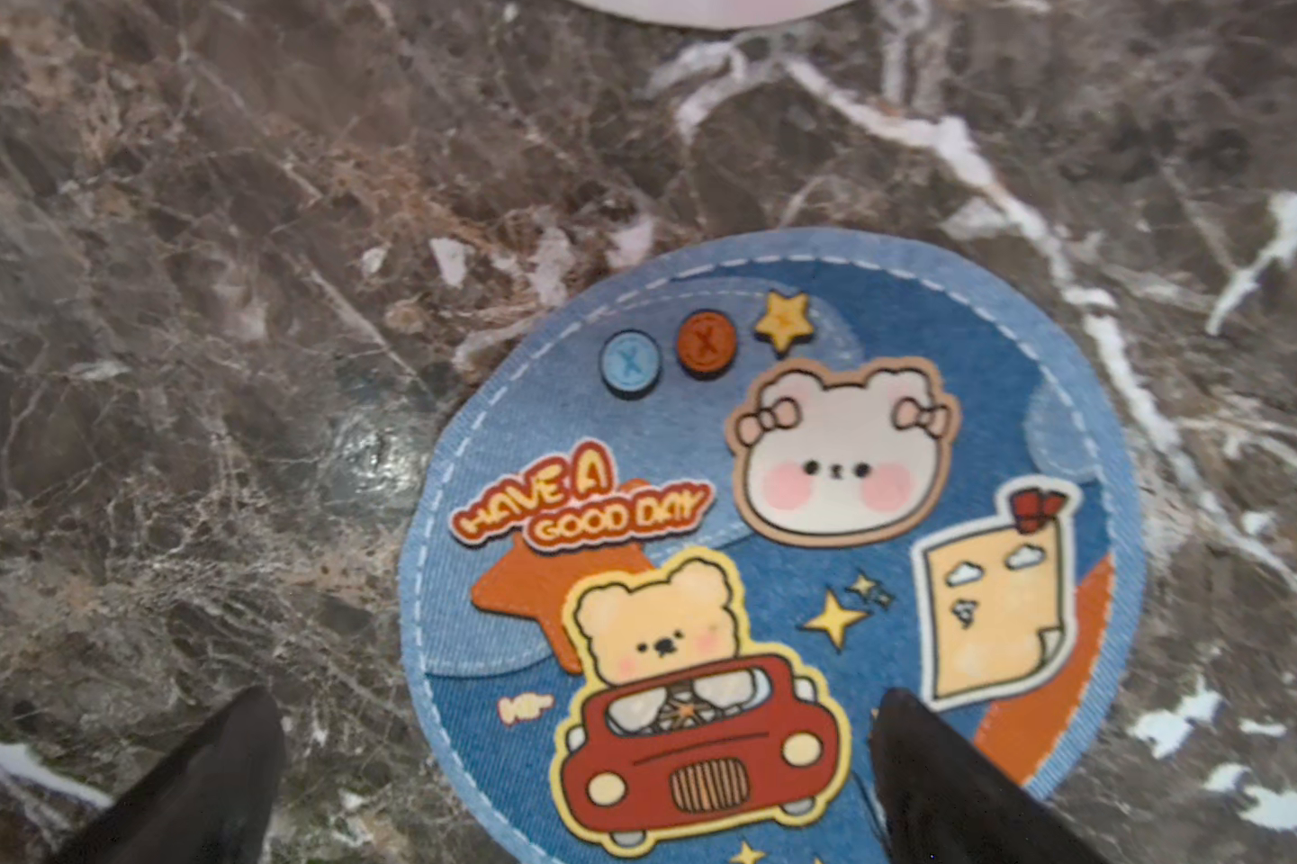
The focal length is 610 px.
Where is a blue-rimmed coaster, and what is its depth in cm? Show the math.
Location: (781, 491)
Endpoints: (401, 572), (1144, 572)
Apparent span = 1144 - 401 = 743 px
Physical span ~ 18.1 cm
Distance = focal length * physical span / apparent span = 610 * 18.1 / 743 = 14.9 cm
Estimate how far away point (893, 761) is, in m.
0.089
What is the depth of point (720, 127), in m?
0.127
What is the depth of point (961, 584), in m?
0.149
